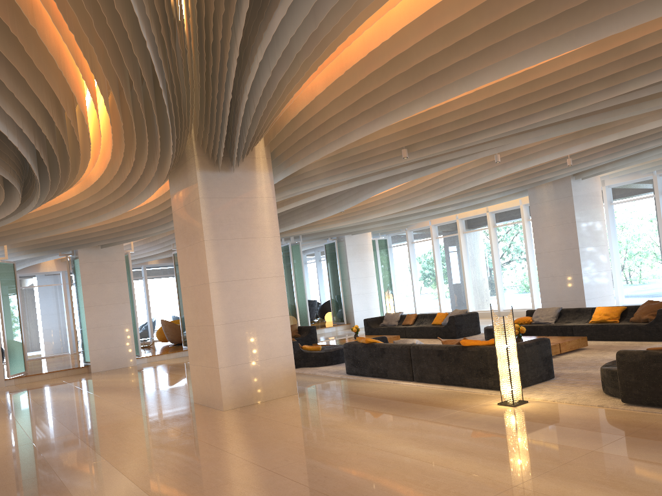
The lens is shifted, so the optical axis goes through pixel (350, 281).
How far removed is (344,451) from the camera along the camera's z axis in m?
5.59

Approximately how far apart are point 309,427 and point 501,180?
9217 millimetres

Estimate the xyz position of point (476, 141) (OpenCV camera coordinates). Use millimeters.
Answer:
(1895, -2098, 8627)

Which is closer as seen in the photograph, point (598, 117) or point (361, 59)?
point (361, 59)

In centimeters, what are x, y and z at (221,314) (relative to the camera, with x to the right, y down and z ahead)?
(-190, 50, 841)

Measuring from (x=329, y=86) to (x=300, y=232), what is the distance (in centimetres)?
1202

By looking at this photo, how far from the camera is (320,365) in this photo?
1178 cm

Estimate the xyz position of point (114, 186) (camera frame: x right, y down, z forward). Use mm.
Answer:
(-4147, -1655, 10070)

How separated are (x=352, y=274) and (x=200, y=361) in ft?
42.4

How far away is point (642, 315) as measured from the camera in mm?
10550

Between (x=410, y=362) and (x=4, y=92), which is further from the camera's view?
(x=410, y=362)

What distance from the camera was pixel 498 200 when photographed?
1655cm

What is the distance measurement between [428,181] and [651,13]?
8865 mm

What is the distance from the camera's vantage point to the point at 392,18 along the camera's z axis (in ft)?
17.8

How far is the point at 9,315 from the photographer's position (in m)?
15.7

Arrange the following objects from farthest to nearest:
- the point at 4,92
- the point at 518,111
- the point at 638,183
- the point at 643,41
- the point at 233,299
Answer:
the point at 638,183
the point at 233,299
the point at 518,111
the point at 643,41
the point at 4,92

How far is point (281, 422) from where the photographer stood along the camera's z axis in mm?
7148

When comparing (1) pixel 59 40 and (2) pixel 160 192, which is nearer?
(1) pixel 59 40

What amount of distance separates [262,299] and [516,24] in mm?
5325

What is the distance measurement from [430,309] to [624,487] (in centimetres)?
1805

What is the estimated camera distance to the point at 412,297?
2274 centimetres

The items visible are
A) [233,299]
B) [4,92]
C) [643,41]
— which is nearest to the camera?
[4,92]

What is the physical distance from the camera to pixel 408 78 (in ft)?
20.3
